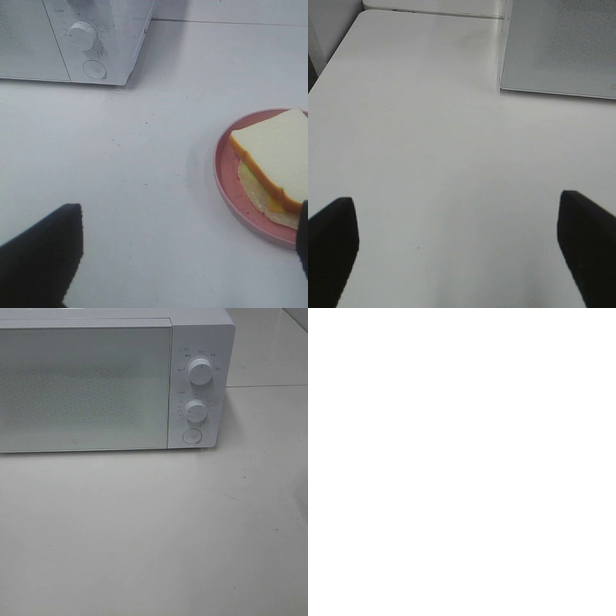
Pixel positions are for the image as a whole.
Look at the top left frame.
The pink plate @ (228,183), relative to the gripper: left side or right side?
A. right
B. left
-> A.
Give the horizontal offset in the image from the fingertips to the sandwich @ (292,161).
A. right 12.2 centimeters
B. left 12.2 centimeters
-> A.
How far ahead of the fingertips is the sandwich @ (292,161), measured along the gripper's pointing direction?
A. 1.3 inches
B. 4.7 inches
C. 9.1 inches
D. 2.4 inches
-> C.
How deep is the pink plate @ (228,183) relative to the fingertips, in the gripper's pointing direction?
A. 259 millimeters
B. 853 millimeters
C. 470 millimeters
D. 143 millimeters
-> A.
